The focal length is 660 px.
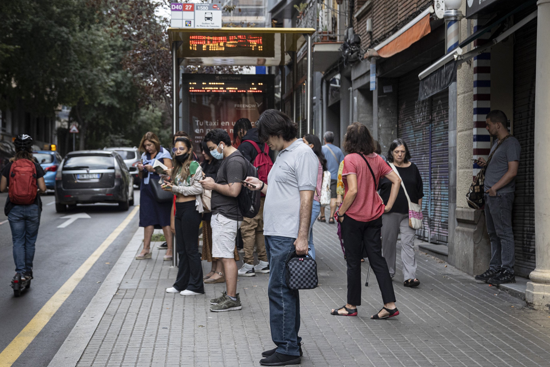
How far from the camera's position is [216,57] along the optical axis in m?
10.2

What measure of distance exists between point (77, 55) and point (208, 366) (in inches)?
1083

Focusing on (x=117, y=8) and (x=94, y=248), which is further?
(x=117, y=8)

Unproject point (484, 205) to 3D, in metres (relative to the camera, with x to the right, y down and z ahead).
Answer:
(2.53, 0.26, 8.04)

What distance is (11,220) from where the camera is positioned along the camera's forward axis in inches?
291

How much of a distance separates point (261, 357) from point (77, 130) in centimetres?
3811

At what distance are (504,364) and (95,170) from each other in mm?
13502

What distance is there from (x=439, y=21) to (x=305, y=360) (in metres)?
6.74

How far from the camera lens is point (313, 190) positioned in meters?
4.61

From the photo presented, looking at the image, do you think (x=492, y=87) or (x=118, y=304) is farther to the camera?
(x=492, y=87)

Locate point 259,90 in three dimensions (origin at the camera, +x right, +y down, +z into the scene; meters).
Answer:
(-0.26, -1.55, 11.07)

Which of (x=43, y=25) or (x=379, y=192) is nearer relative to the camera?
(x=379, y=192)

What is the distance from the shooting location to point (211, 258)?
25.2ft

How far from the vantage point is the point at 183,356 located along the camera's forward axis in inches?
191

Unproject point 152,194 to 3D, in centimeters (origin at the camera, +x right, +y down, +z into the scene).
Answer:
(-174, 16, 936)

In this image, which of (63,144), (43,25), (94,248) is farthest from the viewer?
(63,144)

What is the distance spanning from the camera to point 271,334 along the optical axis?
194 inches

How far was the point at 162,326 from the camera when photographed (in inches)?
225

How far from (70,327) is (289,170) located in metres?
2.78

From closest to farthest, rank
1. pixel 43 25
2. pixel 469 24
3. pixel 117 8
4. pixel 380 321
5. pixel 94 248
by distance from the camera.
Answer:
pixel 380 321, pixel 469 24, pixel 94 248, pixel 117 8, pixel 43 25

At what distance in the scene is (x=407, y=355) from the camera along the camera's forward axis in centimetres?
489

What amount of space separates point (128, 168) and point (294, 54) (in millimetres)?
15658

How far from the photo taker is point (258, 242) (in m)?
8.66
